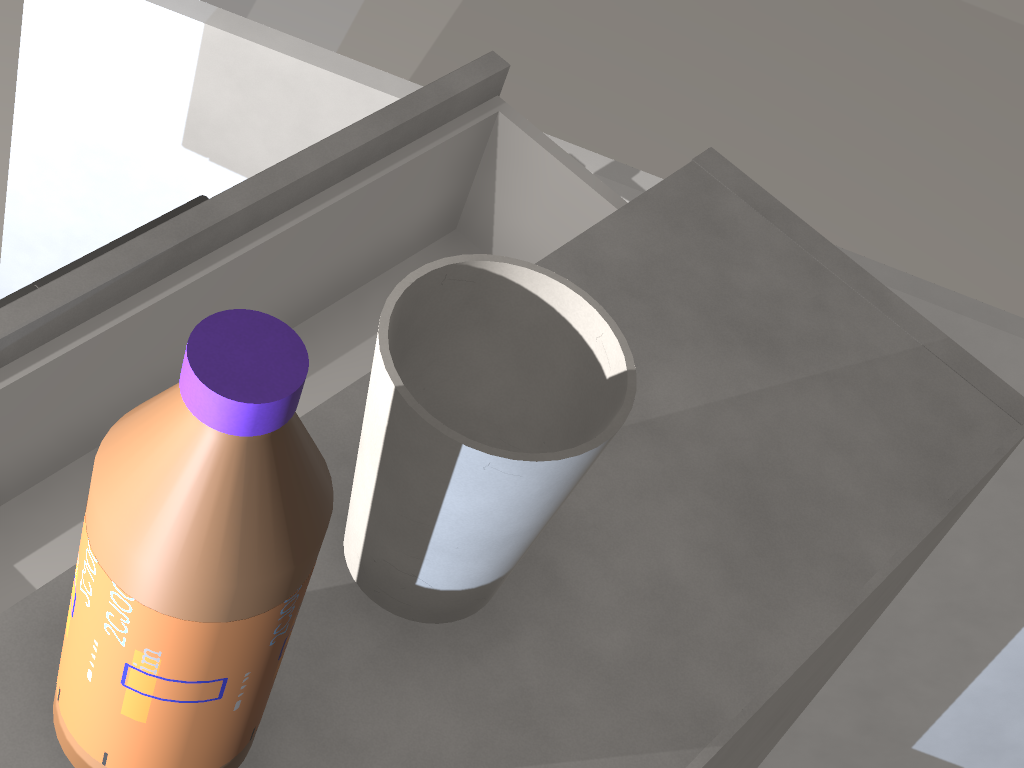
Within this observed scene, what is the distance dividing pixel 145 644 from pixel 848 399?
36.2 centimetres

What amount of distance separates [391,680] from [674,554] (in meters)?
0.13

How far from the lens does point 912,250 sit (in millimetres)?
2946

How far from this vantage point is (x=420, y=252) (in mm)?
895

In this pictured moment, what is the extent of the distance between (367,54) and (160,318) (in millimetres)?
2208

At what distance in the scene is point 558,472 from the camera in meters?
0.53

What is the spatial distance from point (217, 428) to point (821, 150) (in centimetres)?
271.8

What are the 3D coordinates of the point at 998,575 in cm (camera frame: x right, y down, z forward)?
(36.8, 14.5, 133.9)

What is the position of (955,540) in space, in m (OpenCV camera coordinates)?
(0.331, 0.117, 1.323)

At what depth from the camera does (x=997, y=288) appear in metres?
2.94

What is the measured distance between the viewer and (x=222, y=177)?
123.4 cm

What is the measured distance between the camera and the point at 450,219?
0.90 metres

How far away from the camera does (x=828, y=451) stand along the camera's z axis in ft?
2.35

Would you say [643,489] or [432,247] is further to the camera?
[432,247]

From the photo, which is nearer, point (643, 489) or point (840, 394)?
point (643, 489)

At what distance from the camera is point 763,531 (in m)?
0.68

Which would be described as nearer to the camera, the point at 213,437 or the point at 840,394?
the point at 213,437

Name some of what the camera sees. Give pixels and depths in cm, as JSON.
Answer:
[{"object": "bottle", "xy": [194, 557], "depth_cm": 44.8}]
